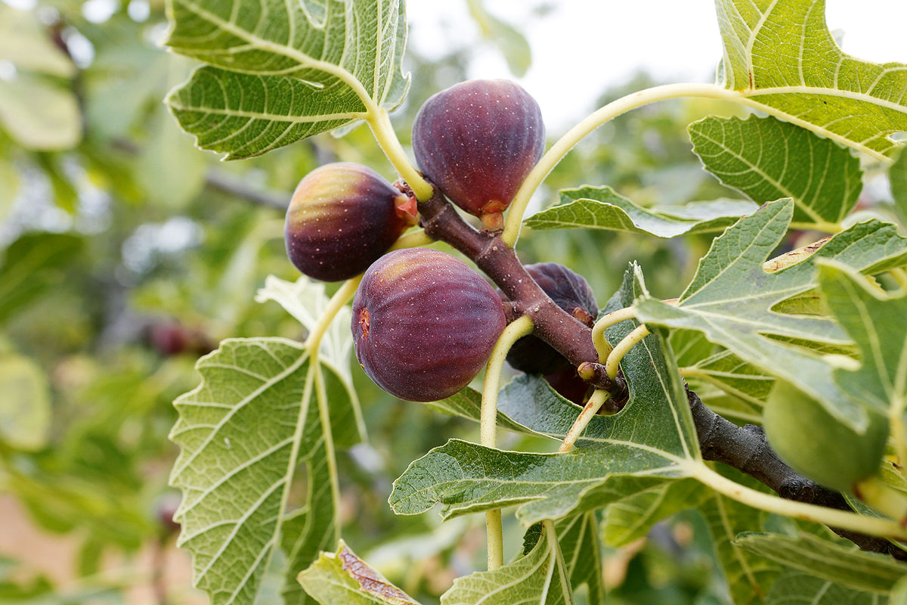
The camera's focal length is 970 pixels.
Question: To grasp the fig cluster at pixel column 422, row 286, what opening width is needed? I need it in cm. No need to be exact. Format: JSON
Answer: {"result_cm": 9}

